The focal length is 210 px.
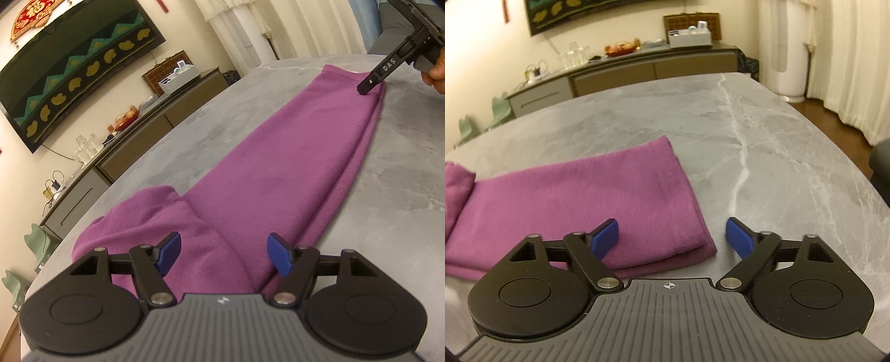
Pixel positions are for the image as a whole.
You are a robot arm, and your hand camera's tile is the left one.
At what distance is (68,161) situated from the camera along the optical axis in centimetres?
131.9

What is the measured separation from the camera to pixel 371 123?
18.9 cm

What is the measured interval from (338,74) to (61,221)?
66.92 inches

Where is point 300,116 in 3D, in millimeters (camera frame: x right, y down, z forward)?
(107, -97, 267)

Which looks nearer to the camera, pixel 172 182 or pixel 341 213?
pixel 341 213

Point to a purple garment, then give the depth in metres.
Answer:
(278, 167), 0.218 metres

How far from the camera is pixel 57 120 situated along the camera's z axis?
1.10m

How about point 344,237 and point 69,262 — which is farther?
point 69,262

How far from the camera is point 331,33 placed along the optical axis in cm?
112.8

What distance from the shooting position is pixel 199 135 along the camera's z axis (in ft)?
1.29

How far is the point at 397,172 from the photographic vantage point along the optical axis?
0.14 m

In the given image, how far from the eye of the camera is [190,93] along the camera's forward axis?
1348mm

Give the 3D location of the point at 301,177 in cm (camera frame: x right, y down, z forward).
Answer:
(7.4, -0.8, 19.2)

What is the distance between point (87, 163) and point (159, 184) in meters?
1.27

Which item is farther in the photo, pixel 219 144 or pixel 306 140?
pixel 219 144

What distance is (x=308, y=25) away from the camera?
3.926ft

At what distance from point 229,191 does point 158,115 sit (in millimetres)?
1248

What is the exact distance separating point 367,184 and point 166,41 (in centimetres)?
194.1
